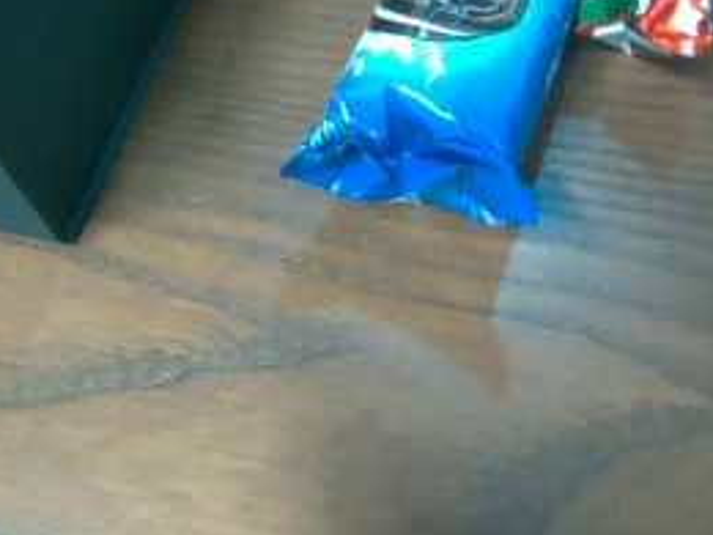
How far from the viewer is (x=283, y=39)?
9.38 inches

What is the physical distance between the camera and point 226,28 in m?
0.24

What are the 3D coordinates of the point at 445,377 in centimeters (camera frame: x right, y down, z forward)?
(1.9, 2.4, 19.3)

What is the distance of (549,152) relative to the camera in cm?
21.7

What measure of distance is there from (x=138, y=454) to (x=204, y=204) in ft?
0.20

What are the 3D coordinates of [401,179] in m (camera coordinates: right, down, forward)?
(0.009, -0.018, 0.184)

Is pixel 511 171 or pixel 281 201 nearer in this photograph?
pixel 511 171

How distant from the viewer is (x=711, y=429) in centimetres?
18.4

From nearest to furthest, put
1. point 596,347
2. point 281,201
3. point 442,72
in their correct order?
point 442,72 → point 596,347 → point 281,201

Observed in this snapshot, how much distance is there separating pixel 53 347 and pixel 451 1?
115 millimetres

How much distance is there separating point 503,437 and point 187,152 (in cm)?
10.4

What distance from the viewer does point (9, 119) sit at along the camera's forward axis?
7.34 inches

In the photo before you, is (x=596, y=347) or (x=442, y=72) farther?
(x=596, y=347)

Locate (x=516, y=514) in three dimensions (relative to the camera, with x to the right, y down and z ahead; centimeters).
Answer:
(3.2, 5.0, 17.9)

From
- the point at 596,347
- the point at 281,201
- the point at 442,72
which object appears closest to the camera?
the point at 442,72

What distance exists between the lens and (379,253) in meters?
0.21

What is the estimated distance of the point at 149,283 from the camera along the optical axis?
0.21 metres

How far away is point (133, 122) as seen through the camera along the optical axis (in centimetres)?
22.9

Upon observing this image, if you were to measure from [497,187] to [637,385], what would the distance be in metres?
0.05

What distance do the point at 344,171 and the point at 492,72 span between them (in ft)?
0.12

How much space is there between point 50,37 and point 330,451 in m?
0.11

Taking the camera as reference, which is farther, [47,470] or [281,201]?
[281,201]

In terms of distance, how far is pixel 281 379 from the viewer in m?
0.20
